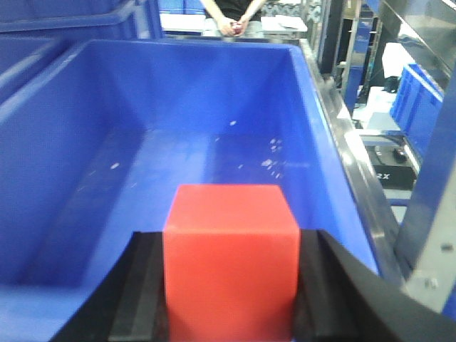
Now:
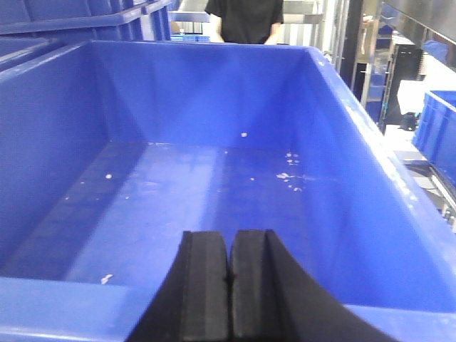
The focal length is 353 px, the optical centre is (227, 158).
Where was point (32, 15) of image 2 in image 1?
[35, 13]
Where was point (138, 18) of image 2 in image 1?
[132, 12]
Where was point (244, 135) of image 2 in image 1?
[233, 123]
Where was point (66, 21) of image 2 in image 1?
[66, 19]
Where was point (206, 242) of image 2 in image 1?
on the gripper
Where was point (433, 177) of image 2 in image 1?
[406, 146]
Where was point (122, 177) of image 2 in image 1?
[126, 165]
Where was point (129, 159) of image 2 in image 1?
[131, 148]
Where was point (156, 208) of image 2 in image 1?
[159, 196]
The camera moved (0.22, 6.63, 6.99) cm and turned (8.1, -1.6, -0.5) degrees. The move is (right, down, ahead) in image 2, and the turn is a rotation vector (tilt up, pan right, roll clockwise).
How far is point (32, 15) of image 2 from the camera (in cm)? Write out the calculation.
Match in image 1: (35, 13)
Lens distortion: small
Corrected for the turn = (35, 13) rotated by (-8.1, 1.6, 0.5) degrees = (57, 69)
Parallax in y = 69 − 15 = 54 px
Pixels from centre = 69 − 158 = -89 px
Depth = (focal length × move down − pixels from centre × move ahead) ÷ parallax = (353 × 6.63 − (-89) × 6.99) ÷ 54 = (2340.39 − (-622.11)) ÷ 54 = 2962.5 ÷ 54 = 54.9 cm
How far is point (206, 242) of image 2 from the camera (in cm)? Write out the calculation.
Match in image 1: it moves with the camera, so can't triangulate
Estimated depth ≈ 10.5 cm
